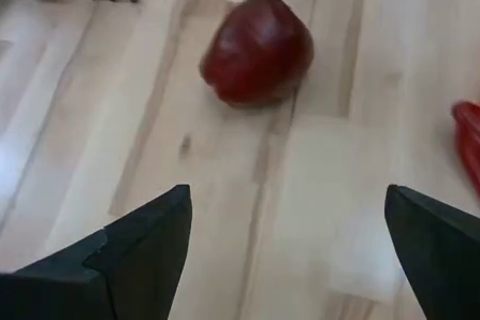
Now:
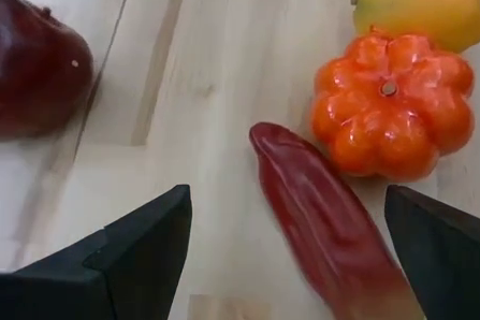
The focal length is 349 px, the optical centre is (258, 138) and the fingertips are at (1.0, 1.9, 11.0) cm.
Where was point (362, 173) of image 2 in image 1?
out of view
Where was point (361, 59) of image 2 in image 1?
out of view
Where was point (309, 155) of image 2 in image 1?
out of view
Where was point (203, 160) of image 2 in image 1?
[397, 131]
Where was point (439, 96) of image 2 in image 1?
out of view
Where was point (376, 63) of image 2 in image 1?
out of view
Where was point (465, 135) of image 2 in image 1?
out of view
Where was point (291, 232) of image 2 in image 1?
out of view
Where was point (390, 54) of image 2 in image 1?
out of view
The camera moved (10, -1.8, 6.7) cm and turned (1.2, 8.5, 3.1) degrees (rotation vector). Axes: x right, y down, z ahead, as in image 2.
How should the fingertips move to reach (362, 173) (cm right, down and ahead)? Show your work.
Same point in image 1: out of view, so can't triangulate
Depth by eye ≈ 17.2 cm
Right of the camera = (x − centre x) × depth / focal length = (362 − 258) × 17.2 / 349 = 5.1 cm
Down from the camera = (y − centre y) × depth / focal length = (173 − 138) × 17.2 / 349 = 1.7 cm
From the fingertips = (right, down, depth) − fingertips = (5.1, 1.7, 17.2) − (1.0, 1.9, 11.0) = (4.1, -0.2, 6.2) cm
Between the fingers? no
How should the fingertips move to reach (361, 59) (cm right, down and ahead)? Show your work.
Same point in image 1: out of view, so can't triangulate
Depth by eye ≈ 16.9 cm
Right of the camera = (x − centre x) × depth / focal length = (361 − 258) × 16.9 / 349 = 5.0 cm
Down from the camera = (y − centre y) × depth / focal length = (59 − 138) × 16.9 / 349 = -3.8 cm
From the fingertips = (right, down, depth) − fingertips = (5.0, -3.8, 16.9) − (1.0, 1.9, 11.0) = (4.0, -5.7, 5.9) cm
Between the fingers? no
